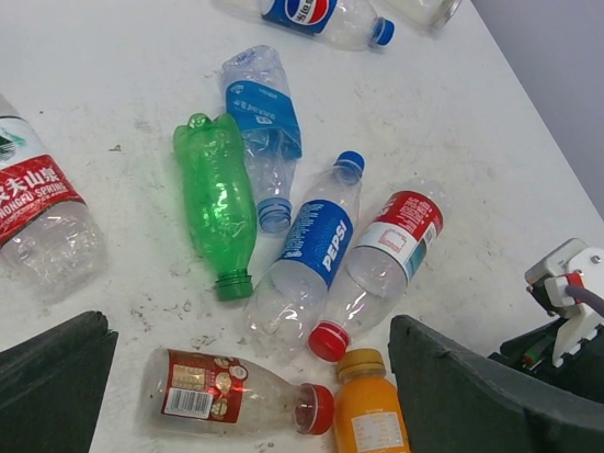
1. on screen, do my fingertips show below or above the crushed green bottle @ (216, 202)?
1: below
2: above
1
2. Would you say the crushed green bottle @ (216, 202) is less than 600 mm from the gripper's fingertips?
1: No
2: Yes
2
